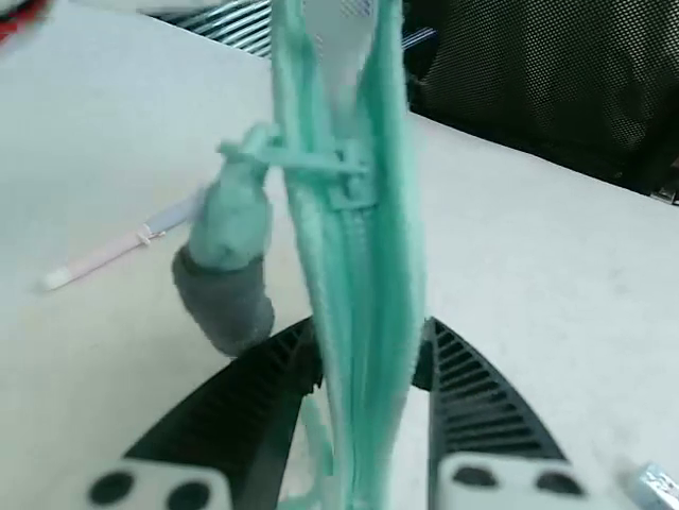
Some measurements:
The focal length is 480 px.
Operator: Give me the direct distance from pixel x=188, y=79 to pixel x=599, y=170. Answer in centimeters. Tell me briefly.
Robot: approx 47.0 centimetres
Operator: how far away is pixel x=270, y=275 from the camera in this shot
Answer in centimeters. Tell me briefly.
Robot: It's roughly 32.0 centimetres from the lens.
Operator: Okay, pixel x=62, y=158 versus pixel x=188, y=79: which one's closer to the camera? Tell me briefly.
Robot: The closer one is pixel x=62, y=158.
